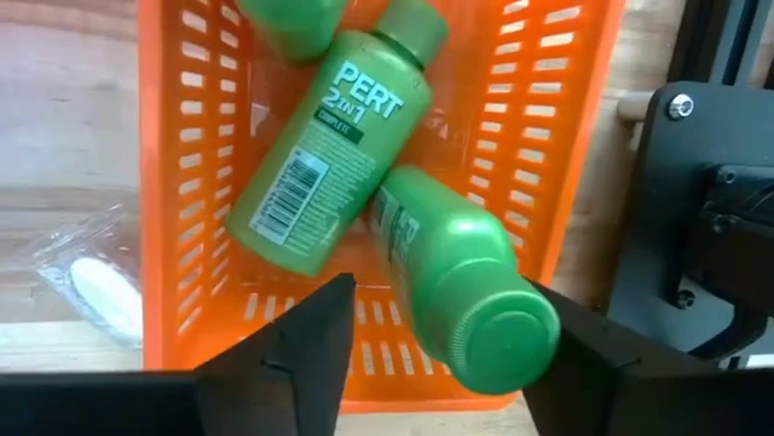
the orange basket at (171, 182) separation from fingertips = 7.3 cm
